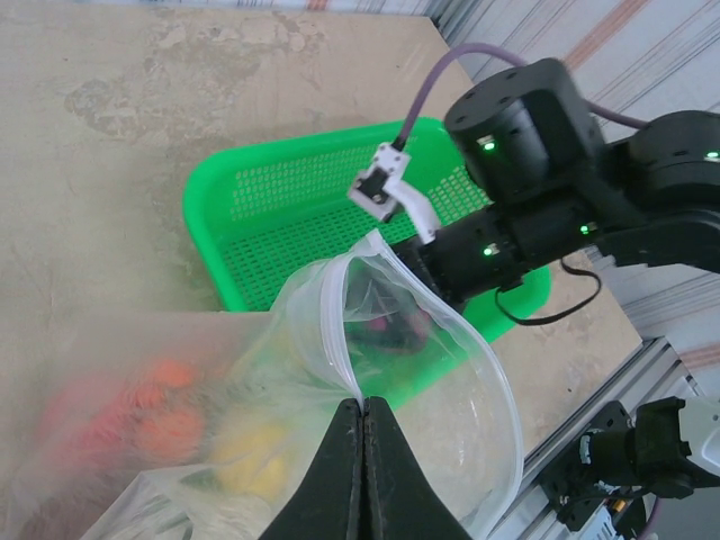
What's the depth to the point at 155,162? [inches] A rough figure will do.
approx. 18 inches
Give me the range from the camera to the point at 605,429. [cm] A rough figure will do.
approx. 58 centimeters
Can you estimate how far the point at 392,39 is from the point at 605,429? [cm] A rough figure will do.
approx. 69 centimeters
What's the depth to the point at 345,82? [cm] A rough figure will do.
approx. 65 centimeters
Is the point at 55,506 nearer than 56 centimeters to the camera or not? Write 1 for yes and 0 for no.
1
